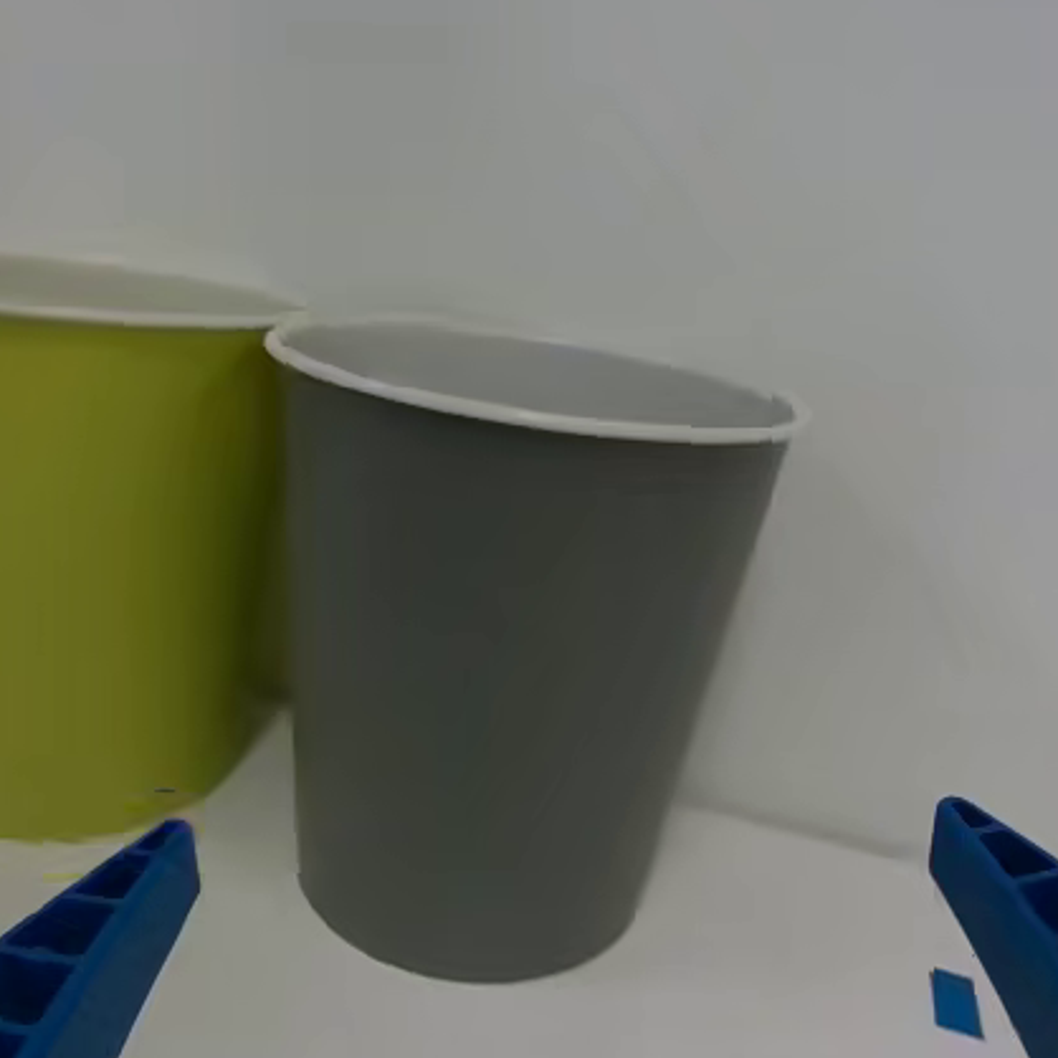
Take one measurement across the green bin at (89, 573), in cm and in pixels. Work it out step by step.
Physical span ~ 28.4 cm
Edge pixels: (124, 269), (124, 833)
Apparent span = 833 - 269 = 564 px
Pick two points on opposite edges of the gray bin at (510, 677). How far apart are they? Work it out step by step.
Physical span ~ 27.9 cm
Edge pixels: (428, 974), (539, 341)
Apparent span = sqrt((539 - 428)**2 + (974 - 341)**2) = 643 px
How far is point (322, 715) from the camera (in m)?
0.372
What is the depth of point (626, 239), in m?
0.463
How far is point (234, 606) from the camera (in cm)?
45.4
